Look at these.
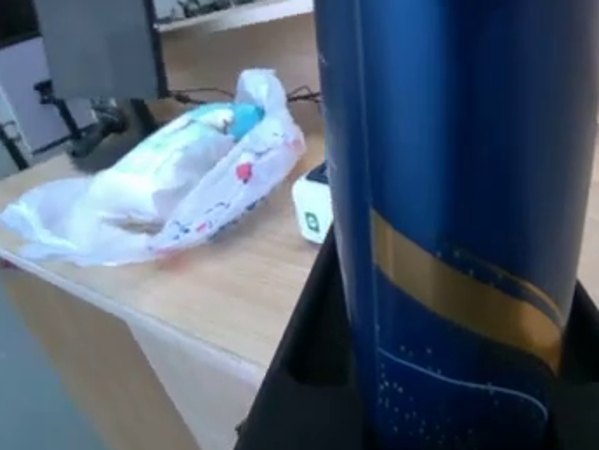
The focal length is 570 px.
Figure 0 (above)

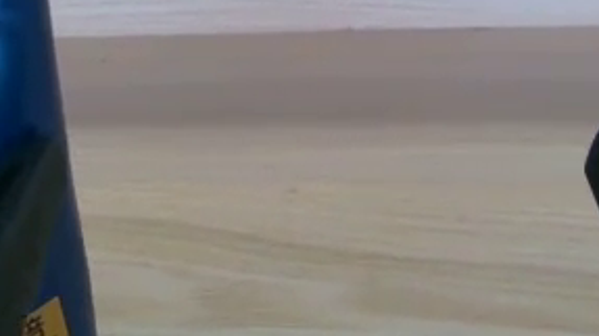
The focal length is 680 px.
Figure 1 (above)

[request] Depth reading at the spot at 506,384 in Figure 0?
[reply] 6.3 cm.
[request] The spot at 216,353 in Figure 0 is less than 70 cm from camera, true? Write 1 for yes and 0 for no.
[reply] 1
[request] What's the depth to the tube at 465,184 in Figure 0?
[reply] 5.4 cm.
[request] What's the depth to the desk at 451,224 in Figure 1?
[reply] 29.0 cm.
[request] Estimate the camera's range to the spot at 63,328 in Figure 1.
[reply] 13.5 cm.
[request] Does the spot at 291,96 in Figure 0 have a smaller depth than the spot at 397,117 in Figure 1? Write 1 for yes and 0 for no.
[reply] 0
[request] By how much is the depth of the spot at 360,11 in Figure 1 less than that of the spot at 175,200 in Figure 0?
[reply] 21.2 cm.
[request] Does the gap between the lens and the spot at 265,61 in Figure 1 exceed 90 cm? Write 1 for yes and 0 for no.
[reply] 0
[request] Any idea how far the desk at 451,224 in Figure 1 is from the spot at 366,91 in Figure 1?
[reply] 13.2 cm.
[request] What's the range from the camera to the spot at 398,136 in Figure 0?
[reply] 5.5 cm.
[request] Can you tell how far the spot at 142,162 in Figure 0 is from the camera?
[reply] 70.7 cm.
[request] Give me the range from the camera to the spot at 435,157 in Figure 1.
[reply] 33.6 cm.
